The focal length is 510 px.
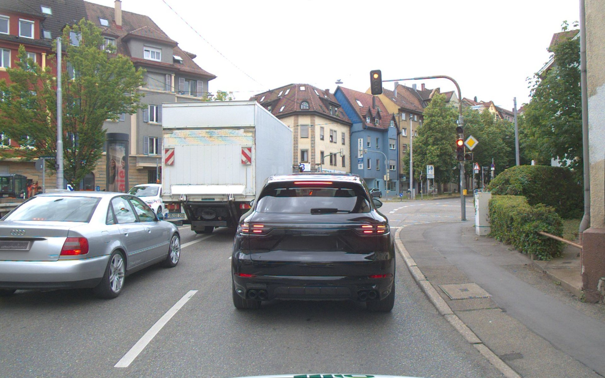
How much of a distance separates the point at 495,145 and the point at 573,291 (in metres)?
66.5

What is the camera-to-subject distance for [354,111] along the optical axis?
259ft

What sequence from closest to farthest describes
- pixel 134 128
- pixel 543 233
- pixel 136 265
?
pixel 136 265 < pixel 543 233 < pixel 134 128

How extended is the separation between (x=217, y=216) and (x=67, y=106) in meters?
21.6

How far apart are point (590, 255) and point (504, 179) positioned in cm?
1025

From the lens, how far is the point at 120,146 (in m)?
33.8

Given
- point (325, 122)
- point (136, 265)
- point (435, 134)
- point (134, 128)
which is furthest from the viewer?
point (325, 122)

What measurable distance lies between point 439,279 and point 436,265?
113cm

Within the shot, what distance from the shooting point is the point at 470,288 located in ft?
23.3

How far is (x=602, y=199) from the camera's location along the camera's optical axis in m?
6.33

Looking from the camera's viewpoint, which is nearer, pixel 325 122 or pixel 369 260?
pixel 369 260

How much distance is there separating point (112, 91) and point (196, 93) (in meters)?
29.3

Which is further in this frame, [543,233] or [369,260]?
[543,233]

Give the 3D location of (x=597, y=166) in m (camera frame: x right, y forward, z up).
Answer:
(3.62, 6.36, 0.23)

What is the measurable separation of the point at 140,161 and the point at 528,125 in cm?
4272

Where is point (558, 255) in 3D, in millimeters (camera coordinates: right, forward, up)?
(4290, 8704, -1133)

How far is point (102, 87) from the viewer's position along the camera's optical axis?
2823 cm

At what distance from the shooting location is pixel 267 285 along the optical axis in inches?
218

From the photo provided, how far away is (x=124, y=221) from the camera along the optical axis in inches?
286

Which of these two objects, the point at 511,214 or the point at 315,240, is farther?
the point at 511,214

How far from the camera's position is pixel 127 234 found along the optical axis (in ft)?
23.6

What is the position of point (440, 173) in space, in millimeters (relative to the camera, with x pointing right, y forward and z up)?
(17060, 65322, 1528)

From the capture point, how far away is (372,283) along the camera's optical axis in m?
5.55
